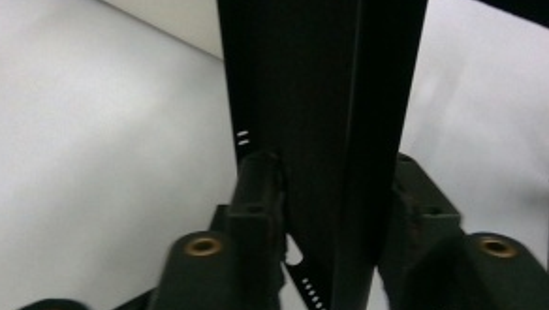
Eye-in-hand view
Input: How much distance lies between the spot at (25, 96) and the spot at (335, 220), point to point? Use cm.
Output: Best guess: 24.1 cm.
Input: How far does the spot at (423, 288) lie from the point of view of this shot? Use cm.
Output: I'd say 7.6 cm.
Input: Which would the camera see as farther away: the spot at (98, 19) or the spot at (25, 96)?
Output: The farther one is the spot at (98, 19).
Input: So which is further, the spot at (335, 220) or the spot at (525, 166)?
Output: I'd go with the spot at (525, 166).
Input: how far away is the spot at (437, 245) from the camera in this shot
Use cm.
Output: It's about 7.4 cm away.
